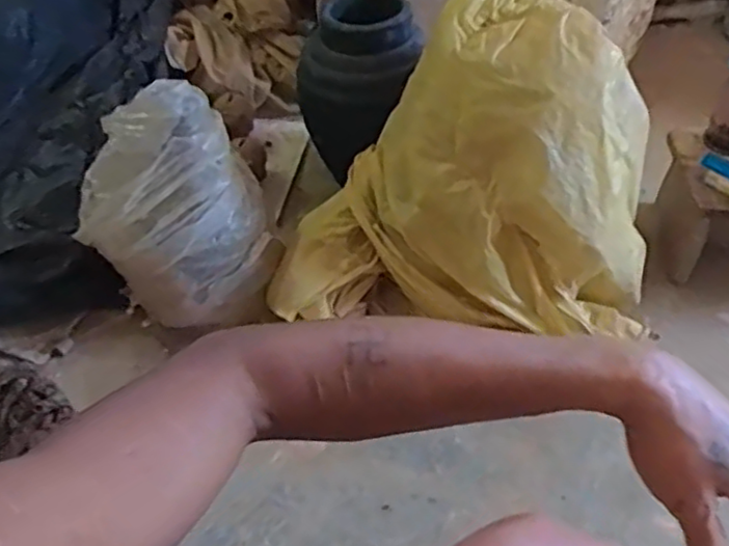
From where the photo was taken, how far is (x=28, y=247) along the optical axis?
0.970 m

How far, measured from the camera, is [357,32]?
100.0 cm

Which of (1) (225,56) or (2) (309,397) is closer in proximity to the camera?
(2) (309,397)

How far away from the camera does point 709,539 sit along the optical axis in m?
0.384

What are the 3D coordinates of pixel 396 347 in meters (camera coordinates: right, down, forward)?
(0.019, 0.044, 0.410)

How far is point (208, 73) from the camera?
132.9 cm

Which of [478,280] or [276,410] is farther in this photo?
[478,280]

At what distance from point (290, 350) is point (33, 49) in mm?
981

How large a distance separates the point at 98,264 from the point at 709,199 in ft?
2.815

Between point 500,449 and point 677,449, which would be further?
point 500,449

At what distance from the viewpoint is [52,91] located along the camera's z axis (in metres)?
1.151

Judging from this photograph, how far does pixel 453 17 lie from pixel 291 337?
1.894 feet

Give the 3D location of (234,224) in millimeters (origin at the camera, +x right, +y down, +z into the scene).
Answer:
(-168, -62, 891)

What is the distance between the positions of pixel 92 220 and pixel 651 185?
88.3 cm

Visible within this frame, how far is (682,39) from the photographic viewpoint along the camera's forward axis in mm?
1477

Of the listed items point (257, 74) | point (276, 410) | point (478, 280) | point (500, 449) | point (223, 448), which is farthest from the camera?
point (257, 74)

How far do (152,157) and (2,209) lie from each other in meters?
0.359

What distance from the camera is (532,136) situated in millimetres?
813

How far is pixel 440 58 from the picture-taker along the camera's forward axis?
810 mm

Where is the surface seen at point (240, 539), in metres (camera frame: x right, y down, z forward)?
(-0.141, 0.302, 0.783)

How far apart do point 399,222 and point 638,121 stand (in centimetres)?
31.9

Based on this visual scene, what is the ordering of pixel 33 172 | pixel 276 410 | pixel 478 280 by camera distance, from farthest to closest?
pixel 33 172 → pixel 478 280 → pixel 276 410

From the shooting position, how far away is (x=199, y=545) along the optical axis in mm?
780
